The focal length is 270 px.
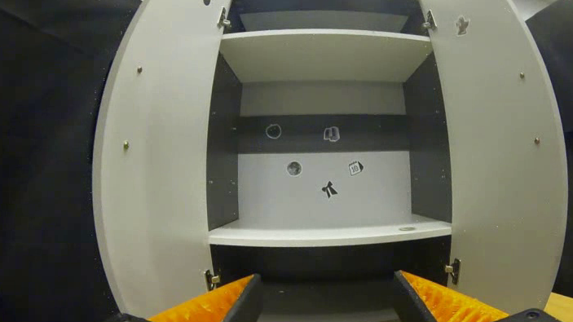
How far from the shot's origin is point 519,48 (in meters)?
0.195

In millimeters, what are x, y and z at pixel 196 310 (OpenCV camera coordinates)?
(-46, 80, 101)

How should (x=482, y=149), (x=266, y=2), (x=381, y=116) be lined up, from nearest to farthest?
(x=482, y=149), (x=266, y=2), (x=381, y=116)

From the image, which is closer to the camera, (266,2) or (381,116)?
(266,2)

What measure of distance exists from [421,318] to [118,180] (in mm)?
258

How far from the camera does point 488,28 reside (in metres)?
0.247

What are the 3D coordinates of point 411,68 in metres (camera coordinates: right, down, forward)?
(0.314, -0.275, 0.579)

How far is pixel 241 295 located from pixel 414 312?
0.088 metres

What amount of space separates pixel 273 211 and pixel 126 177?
502 mm

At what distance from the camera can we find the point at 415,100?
598 mm

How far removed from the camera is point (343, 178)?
0.681 meters

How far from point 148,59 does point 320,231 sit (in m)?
0.433

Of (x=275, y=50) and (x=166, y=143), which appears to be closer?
(x=166, y=143)

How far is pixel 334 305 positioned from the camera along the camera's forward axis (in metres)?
0.494

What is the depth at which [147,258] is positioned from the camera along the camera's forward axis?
24.0 centimetres

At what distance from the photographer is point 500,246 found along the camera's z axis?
0.844ft

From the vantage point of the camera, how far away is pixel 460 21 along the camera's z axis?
31.5 centimetres

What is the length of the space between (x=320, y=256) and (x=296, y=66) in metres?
0.566

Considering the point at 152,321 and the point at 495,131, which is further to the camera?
the point at 495,131

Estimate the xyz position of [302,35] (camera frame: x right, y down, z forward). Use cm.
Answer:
(2.4, -28.8, 47.1)

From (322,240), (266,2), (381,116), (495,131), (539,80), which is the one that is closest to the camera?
(539,80)

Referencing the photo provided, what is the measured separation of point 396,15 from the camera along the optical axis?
534mm

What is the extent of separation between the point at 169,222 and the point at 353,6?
2.103ft
